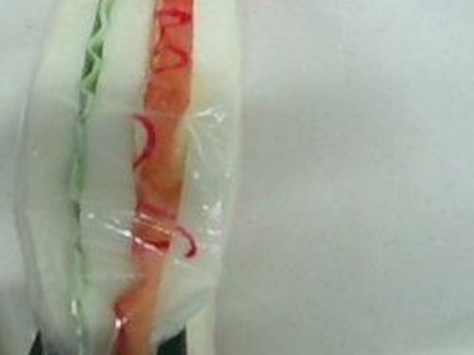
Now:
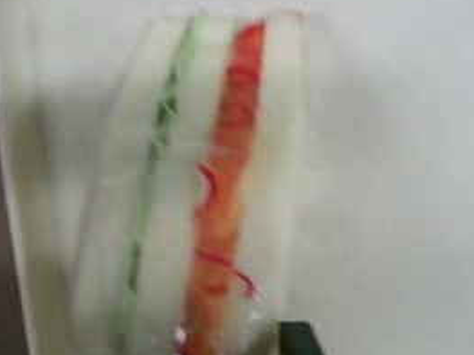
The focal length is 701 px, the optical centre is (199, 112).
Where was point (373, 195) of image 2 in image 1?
[267, 134]
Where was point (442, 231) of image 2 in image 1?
[339, 163]
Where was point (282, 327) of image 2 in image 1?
on the gripper
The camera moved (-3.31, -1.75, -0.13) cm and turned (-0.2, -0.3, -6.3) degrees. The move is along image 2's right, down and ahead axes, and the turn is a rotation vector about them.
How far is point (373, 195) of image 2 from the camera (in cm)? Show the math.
Same point in image 1: (267, 134)
Lens distortion: small
Corrected for the turn = (267, 134) rotated by (0.2, 0.3, 6.3) degrees = (268, 139)
Parallax in x = 268 - 373 = -105 px
Pixels from centre = 268 - 199 = 69 px
Depth = (focal length * move right - pixels from centre * move ahead) / parallax = (701 * (-3.31) - 69 * (-0.13)) / (-105) = (-2320.31 - (-8.97)) / (-105) = -2311.34 / (-105) = 22.0 cm
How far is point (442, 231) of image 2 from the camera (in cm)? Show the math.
Same point in image 1: (339, 163)
Lens distortion: small
Corrected for the turn = (339, 163) rotated by (0.2, 0.3, 6.3) degrees = (336, 176)
Parallax in x = 336 - 442 = -106 px
Pixels from centre = 336 - 199 = 137 px
Depth = (focal length * move right - pixels from centre * move ahead) / parallax = (701 * (-3.31) - 137 * (-0.13)) / (-106) = (-2320.31 - (-17.81)) / (-106) = -2302.5 / (-106) = 21.7 cm
